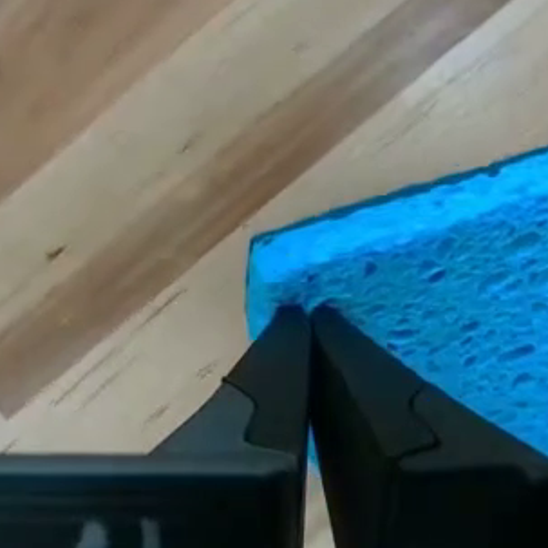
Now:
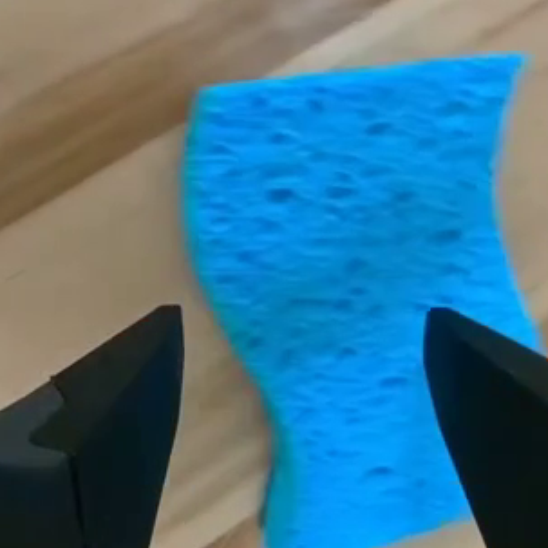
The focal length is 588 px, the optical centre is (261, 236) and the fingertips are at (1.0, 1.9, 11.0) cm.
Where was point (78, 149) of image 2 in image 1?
[257, 181]
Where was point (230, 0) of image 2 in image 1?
[355, 48]
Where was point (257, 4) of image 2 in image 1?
[377, 45]
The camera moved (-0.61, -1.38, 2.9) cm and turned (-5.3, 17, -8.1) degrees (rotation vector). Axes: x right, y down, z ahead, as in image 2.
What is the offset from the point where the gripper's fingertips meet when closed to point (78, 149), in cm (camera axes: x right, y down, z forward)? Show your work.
Match in image 1: (257, 181)
Lens distortion: small
Without the rotation = (257, 181) rotated by (5.3, -17, 8.1) degrees = (89, 109)
Disparity in y = 109 - 149 = -40 px
Pixels from centre = 109 - 236 = -127 px
Depth = (focal length × move down - pixels from centre × move ahead) / disparity = (588 × (-1.38) - (-127) × 2.9) / (-40) = (-811.44 - (-368.3)) / (-40) = -443.14 / (-40) = 11.1 cm
Right of the camera = (x - centre x) × depth / focal length = (78 - 261) × 11.1 / 588 = -3.5 cm
Down from the camera = (y - centre y) × depth / focal length = (149 - 236) × 11.1 / 588 = -1.6 cm
Offset = (right, down, depth) - fingertips = (-3.5, -1.6, 11.1) - (1.0, 1.9, 11.0) = (-4.5, -3.5, 0.1) cm
Would closing now pinch that exact spot? no
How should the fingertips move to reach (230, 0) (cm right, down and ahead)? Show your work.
Match in image 1: (355, 48)
Lens distortion: small
Without the rotation = (355, 48) rotated by (5.3, -17, 8.1) degrees = (210, -9)
Disparity in x = 210 - 230 = -20 px
Pixels from centre = 210 - 261 = -51 px
Depth = (focal length × move right - pixels from centre × move ahead) / disparity = (588 × (-0.61) - (-51) × 2.9) / (-20) = (-358.68 - (-147.9)) / (-20) = -210.78 / (-20) = 10.5 cm
Right of the camera = (x - centre x) × depth / focal length = (230 - 261) × 10.5 / 588 = -0.6 cm
Down from the camera = (y - centre y) × depth / focal length = (0 - 236) × 10.5 / 588 = -4.2 cm
Offset = (right, down, depth) - fingertips = (-0.6, -4.2, 10.5) - (1.0, 1.9, 11.0) = (-1.6, -6.1, -0.5) cm
Would closing now pinch that exact spot? no
